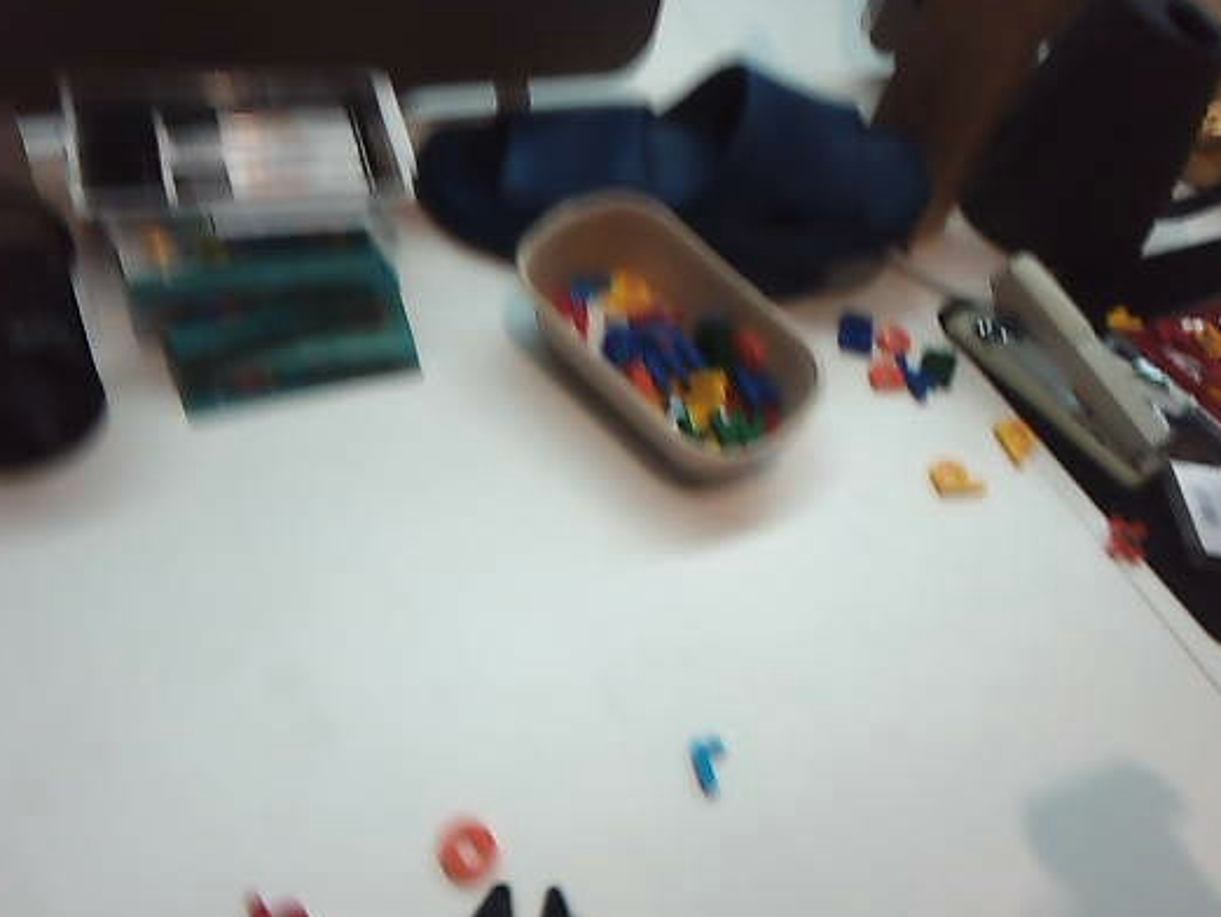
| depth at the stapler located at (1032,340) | 28.1 inches |
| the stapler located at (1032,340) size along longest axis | 5.9 inches |
